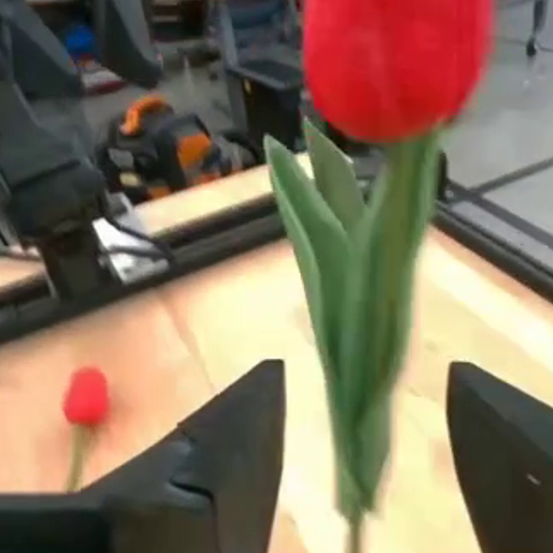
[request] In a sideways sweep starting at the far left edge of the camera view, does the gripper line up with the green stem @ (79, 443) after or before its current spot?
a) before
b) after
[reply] a) before
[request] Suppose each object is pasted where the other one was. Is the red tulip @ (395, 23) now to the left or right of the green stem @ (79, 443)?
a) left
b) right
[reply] a) left
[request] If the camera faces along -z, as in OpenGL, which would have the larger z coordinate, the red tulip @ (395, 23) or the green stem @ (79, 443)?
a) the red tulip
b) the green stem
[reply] a) the red tulip
